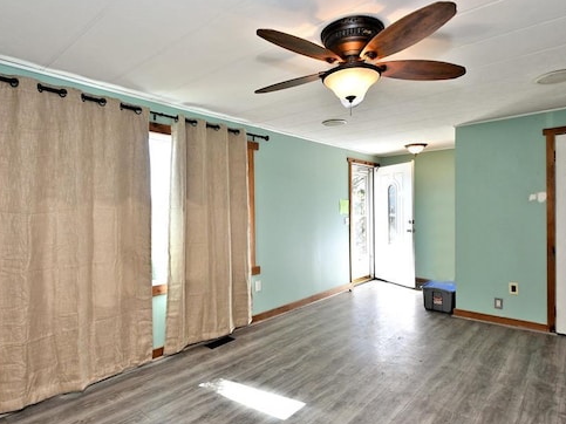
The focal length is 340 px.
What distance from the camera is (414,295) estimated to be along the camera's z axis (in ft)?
16.9

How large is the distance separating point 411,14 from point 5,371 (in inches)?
120

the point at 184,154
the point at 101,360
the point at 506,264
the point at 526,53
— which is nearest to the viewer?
the point at 526,53

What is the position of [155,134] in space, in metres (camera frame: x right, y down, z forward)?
(-1.18, -0.72, 3.16)

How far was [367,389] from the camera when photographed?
2.54 meters

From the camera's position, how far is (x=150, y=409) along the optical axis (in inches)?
91.1

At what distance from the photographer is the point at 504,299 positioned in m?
3.91

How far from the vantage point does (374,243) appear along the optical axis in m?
6.20

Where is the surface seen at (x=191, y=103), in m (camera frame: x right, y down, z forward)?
(-0.86, -1.02, 3.22)

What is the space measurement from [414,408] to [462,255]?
2.46m

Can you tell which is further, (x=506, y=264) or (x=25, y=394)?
(x=506, y=264)

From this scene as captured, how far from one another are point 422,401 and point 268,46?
101 inches

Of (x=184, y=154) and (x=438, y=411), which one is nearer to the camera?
(x=438, y=411)

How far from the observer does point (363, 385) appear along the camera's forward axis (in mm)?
2589

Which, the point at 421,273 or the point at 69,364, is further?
the point at 421,273

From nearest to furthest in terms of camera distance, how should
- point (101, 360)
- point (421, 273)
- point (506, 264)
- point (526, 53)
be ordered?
1. point (526, 53)
2. point (101, 360)
3. point (506, 264)
4. point (421, 273)

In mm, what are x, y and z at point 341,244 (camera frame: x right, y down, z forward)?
(937, 517, 5468)

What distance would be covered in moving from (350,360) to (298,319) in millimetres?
1203

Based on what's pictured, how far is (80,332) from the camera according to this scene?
250 cm

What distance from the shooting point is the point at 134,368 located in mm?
2855

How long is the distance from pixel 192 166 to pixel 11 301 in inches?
68.3

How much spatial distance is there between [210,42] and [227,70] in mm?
410

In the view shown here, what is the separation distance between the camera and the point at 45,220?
7.81 ft
